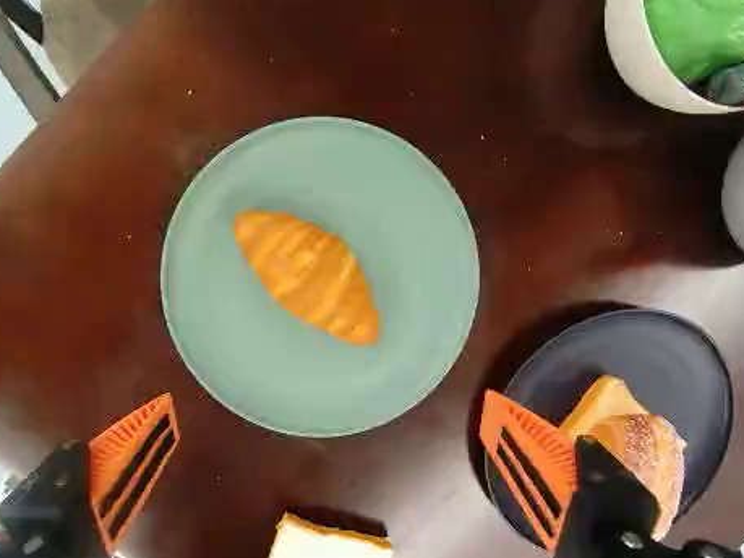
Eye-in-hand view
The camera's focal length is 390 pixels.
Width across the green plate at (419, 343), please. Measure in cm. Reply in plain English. The width of the green plate at (419, 343) is 26.1 centimetres.
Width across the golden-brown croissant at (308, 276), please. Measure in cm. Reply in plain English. The width of the golden-brown croissant at (308, 276) is 6.6 centimetres.
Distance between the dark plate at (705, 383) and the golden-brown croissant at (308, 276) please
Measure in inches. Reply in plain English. Measured point to point, the dark plate at (705, 383) and the golden-brown croissant at (308, 276) are 15.9 inches apart.
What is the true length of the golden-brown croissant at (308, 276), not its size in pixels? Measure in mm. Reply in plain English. The maximum extent of the golden-brown croissant at (308, 276) is roughly 141 millimetres.
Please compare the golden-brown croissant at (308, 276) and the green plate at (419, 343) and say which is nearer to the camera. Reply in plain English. Of the green plate at (419, 343) and the golden-brown croissant at (308, 276), the one nearer the lens is the golden-brown croissant.
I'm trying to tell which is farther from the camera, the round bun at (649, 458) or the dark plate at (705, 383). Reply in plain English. Between the round bun at (649, 458) and the dark plate at (705, 383), the greater distance from the camera belongs to the dark plate.
